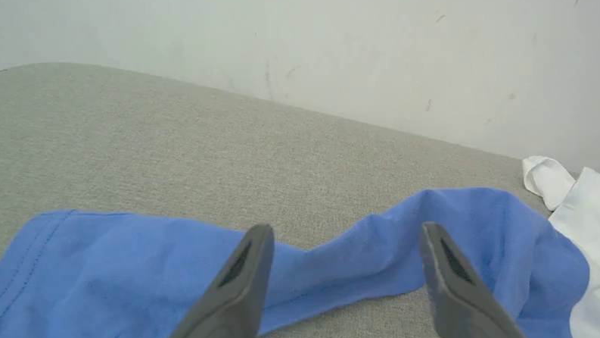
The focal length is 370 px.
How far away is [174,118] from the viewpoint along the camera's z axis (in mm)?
379

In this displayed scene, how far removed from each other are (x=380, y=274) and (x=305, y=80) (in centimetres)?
44.9

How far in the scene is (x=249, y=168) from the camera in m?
0.32

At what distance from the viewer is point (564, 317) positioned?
0.698 feet

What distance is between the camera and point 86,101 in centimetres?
39.1

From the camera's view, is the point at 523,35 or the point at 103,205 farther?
the point at 523,35

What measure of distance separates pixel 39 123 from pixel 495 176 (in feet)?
1.41

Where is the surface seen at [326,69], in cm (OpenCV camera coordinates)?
(4.1, -15.8, 59.7)

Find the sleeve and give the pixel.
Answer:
(105, 281)

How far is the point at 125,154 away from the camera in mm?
313

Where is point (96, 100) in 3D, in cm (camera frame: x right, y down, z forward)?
(-19.7, -6.6, 39.3)

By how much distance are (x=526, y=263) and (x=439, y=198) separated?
0.214 feet

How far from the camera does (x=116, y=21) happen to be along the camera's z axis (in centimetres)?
61.4

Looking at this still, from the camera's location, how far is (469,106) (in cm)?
58.3

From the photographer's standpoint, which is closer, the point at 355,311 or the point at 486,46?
the point at 355,311

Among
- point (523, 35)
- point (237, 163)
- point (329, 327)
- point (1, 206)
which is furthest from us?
point (523, 35)

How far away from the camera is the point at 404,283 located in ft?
0.73

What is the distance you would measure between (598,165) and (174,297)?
2.380 feet
